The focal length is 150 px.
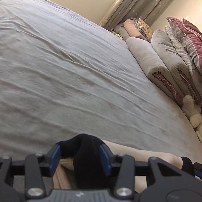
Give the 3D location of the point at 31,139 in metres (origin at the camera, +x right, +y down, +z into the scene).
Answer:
(-0.089, 0.049, 0.174)

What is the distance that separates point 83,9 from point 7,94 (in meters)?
2.377

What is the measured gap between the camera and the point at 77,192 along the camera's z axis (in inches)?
2.26

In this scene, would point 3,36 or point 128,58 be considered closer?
point 3,36

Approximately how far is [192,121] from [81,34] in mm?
804

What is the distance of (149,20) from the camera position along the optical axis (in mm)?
2272

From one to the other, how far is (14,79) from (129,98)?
348mm

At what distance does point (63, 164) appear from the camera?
0.164 m

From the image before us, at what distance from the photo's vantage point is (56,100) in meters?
0.263

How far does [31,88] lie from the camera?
24.1 cm

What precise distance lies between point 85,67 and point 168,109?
0.480 metres

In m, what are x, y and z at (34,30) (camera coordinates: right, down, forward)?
(-0.204, -0.232, 0.416)

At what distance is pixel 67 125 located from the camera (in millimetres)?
237

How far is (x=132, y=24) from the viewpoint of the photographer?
194.7 cm

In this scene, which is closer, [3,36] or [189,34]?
[3,36]

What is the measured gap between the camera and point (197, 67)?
28.90 inches

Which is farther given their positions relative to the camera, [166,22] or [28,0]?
[166,22]
